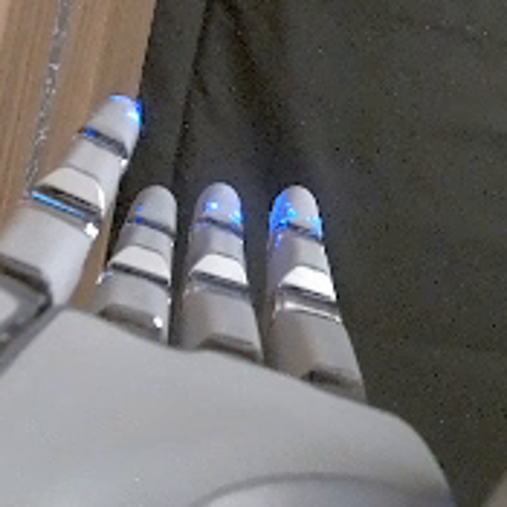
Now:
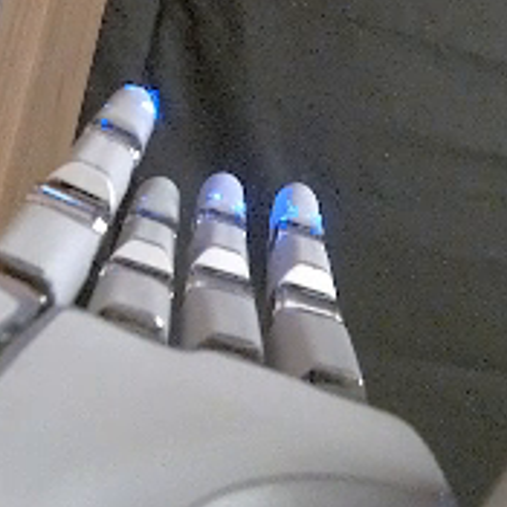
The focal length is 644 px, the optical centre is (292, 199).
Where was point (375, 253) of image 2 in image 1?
[417, 245]
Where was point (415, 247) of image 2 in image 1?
[462, 238]
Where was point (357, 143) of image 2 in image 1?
[402, 137]
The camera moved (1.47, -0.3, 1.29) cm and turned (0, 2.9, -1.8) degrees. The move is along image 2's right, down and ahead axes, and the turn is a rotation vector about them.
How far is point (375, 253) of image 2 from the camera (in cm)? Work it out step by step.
Same point in image 1: (417, 245)
Lens distortion: small
Corrected for the turn = (417, 245) rotated by (0, -2.9, 1.8) degrees = (382, 248)
Parallax in x = 382 - 375 = 7 px, too small to triangulate
Estimated depth ≈ 63.1 cm
